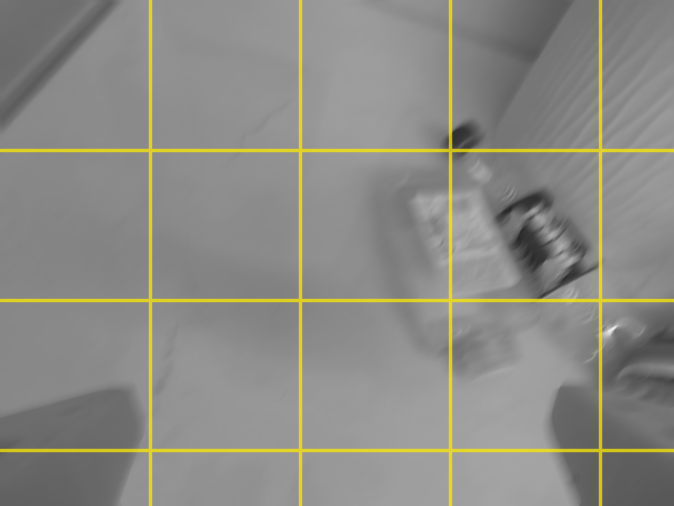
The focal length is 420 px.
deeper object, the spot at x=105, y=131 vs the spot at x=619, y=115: the spot at x=105, y=131
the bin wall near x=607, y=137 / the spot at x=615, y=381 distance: 183 mm
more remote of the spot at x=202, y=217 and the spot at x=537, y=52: the spot at x=537, y=52
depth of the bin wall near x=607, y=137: 303 mm
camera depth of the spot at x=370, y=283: 335 mm
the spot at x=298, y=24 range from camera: 476 mm
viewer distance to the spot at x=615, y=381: 312 mm
